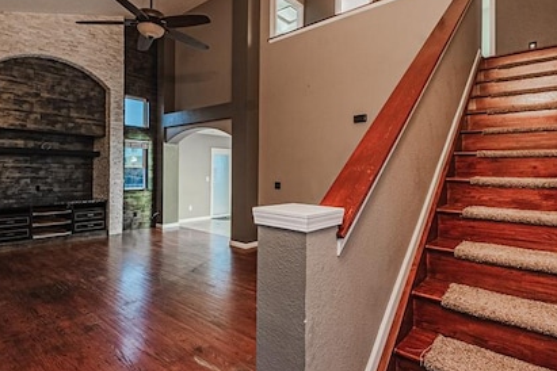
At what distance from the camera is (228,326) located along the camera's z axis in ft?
9.86

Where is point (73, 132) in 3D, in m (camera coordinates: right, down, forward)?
(-3.90, -1.03, 6.66)

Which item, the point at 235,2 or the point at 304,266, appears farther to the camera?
the point at 235,2

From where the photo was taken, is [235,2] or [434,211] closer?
[434,211]

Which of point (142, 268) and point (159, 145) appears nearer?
point (142, 268)

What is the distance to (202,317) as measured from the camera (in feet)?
10.4

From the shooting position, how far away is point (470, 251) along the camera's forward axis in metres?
1.94

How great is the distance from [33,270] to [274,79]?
4355 mm

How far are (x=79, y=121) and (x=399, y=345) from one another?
7020mm

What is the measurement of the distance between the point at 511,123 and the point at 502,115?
0.13 m

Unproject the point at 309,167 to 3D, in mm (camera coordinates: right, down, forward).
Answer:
(455, -285, 5295)

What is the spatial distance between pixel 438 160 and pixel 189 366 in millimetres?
2169

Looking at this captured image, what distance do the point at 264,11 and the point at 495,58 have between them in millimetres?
3674

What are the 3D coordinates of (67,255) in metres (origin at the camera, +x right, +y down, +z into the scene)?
(-3.20, 1.04, 5.37)

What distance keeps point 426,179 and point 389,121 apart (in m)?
0.72

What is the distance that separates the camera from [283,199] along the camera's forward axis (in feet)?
18.4

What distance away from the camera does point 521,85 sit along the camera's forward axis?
3.33m

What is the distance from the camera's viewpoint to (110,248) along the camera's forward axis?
5882mm

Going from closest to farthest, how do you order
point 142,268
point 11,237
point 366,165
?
1. point 366,165
2. point 142,268
3. point 11,237

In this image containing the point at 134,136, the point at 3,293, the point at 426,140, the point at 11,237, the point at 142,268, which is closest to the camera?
the point at 426,140

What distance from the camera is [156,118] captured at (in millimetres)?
7863

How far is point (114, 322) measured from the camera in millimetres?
3061

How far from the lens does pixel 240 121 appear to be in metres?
6.00
